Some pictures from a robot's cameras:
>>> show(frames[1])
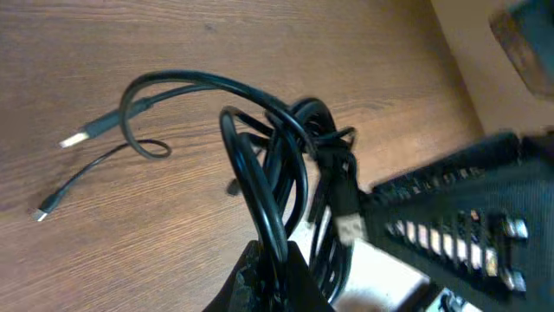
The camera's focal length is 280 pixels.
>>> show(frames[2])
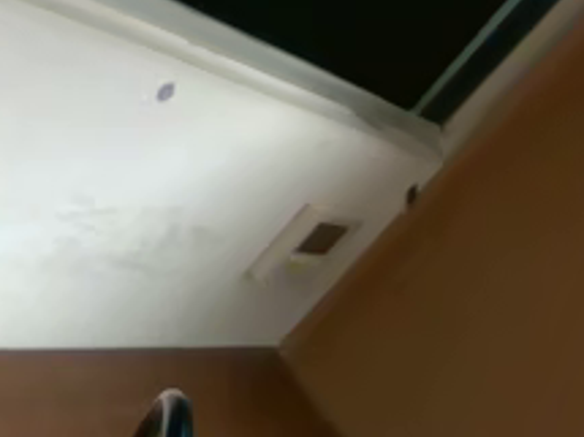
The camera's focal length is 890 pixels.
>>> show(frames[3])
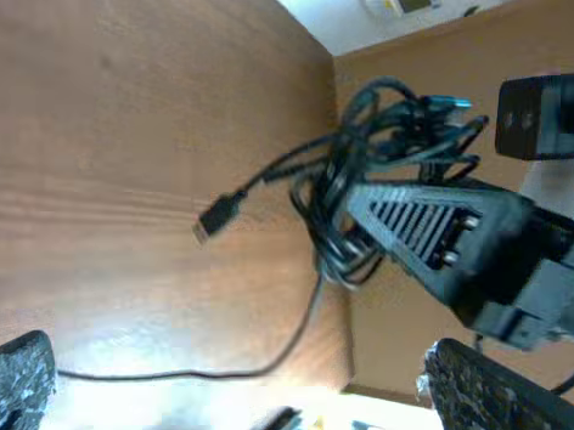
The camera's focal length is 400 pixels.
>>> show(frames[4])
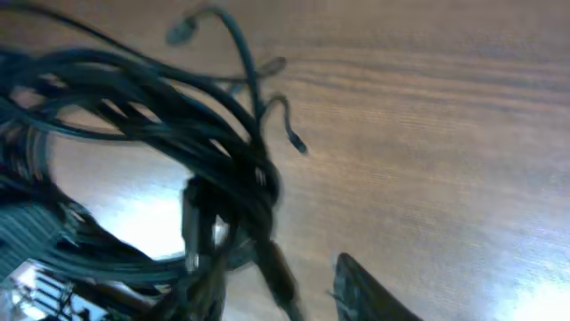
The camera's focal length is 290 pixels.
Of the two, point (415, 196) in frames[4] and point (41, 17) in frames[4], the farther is point (41, 17) in frames[4].
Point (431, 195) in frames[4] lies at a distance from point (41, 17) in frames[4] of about 60.1 centimetres.
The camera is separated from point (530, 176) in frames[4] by 22.4 centimetres.
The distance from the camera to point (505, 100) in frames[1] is 70.7 centimetres.
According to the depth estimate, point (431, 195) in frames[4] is 25.2 centimetres from the camera.
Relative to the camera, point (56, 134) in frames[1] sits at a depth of 25.2 centimetres.
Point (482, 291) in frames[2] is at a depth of 118.3 centimetres.
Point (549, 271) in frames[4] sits 22.4 centimetres from the camera.
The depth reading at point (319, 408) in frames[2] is 127.1 centimetres.
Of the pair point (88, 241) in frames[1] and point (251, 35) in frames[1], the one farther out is point (251, 35) in frames[1].
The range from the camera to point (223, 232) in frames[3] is 53.0 centimetres.
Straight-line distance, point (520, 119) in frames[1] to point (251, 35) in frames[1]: 71.0 centimetres.
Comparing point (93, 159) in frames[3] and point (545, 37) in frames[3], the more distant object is point (545, 37) in frames[3].
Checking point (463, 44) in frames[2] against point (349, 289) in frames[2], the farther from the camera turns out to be point (349, 289) in frames[2].
